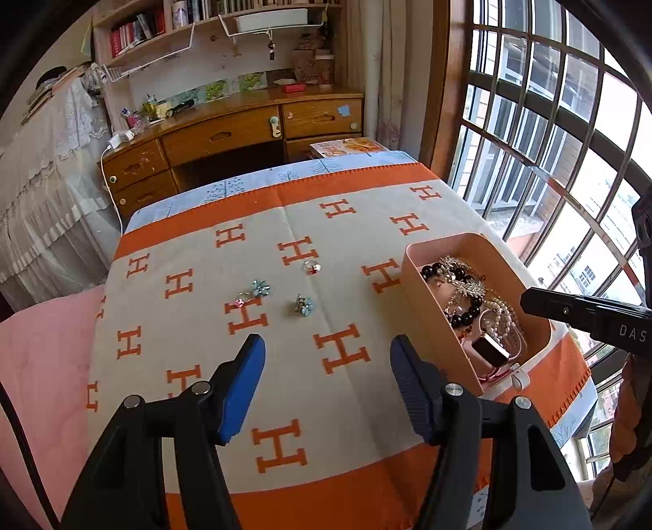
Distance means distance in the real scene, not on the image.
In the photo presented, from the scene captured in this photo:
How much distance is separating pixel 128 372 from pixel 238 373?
0.263 metres

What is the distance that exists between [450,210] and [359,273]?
22.2 centimetres

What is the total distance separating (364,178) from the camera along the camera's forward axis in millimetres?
450

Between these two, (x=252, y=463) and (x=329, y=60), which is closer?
(x=252, y=463)

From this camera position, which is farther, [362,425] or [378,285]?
[378,285]

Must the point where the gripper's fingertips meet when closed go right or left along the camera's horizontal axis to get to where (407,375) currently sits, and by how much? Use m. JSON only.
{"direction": "right", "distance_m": 0.033}

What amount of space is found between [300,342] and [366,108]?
0.984 metres

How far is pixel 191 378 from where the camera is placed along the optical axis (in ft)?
0.736

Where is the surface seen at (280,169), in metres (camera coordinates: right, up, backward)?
(-0.094, 0.229, -0.496)

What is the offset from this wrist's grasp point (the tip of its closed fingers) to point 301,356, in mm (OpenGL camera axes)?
(-23, -45, -111)

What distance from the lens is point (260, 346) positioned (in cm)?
11.0

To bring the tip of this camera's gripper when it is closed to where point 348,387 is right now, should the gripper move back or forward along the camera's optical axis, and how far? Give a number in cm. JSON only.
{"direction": "forward", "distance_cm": 8.9}

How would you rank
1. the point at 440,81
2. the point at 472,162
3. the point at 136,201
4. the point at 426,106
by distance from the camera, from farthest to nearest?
the point at 136,201 > the point at 472,162 > the point at 426,106 > the point at 440,81

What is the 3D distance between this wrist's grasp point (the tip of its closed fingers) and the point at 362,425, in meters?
0.123

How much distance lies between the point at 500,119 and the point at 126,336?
3.541ft

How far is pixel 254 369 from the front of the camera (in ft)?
0.318

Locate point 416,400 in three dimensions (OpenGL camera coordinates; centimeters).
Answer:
(3.3, -4.4, -7.7)

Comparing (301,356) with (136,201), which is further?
(136,201)

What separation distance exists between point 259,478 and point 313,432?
6.9cm

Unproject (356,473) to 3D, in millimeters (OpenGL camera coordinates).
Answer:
(27, -170, -166)

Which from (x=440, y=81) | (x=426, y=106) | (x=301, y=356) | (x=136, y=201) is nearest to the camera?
(x=301, y=356)

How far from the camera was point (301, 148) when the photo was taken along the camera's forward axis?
943 millimetres

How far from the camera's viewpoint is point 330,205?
1.303 feet

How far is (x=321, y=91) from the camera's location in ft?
2.746

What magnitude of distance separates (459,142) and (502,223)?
0.932 meters

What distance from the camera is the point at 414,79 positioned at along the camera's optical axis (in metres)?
0.685

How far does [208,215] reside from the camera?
0.399 meters
